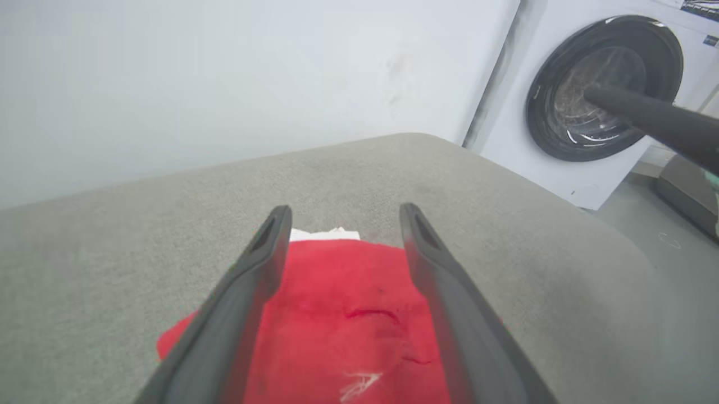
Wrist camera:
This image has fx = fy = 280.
Is the white washer at [561, 180] out past 200 cm from the camera? (Y/N)
Answer: N.
Judging from the image, how far is the spot at [522, 116] from the white washer at [561, 180] in centimeters?
Answer: 51.4
Does the dark round door at [606, 56] fall at a range of less than 60 cm from the camera? (Y/N)
Answer: N.
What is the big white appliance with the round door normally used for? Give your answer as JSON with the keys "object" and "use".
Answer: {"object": "washing machine", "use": "washing clothes"}
What's the distance to the spot at [568, 116] from the camera position in centimeters?
Answer: 112.6
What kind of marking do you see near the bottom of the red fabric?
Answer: A small whitish mark
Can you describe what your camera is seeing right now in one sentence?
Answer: My two dark gripper fingers are over a piece of red fabric on a gray surface, with a white wall behind it and a white front-loading washing machine at the upper right.
